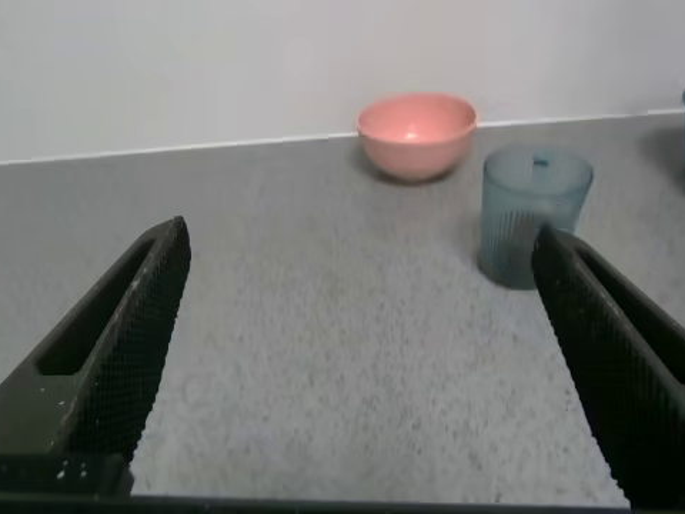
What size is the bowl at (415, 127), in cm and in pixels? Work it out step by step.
True span: about 13.9 cm
Edge pixels: (364, 147), (475, 125)
Span in the image = sqrt((475 - 364)^2 + (147 - 125)^2) = 113 px
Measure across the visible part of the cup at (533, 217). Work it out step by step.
True span: about 12.8 cm
Edge pixels: (526, 288), (540, 147)
Span in the image = sqrt((540 - 526)^2 + (288 - 147)^2) = 142 px
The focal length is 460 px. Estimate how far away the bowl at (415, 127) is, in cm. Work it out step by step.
Depth = focal length * true span / span in the image = 460 * 13.9 / 113 = 56.6 cm
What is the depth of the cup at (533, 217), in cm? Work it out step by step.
Depth = focal length * true span / span in the image = 460 * 12.8 / 142 = 41.5 cm
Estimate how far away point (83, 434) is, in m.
0.07
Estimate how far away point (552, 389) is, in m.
0.34
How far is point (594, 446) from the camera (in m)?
0.31
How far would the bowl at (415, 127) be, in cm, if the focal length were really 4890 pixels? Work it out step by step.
Depth = focal length * true span / span in the image = 4890 * 13.9 / 113 = 601.5 cm
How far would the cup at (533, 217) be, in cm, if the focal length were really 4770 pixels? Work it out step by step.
Depth = focal length * true span / span in the image = 4770 * 12.8 / 142 = 430.0 cm
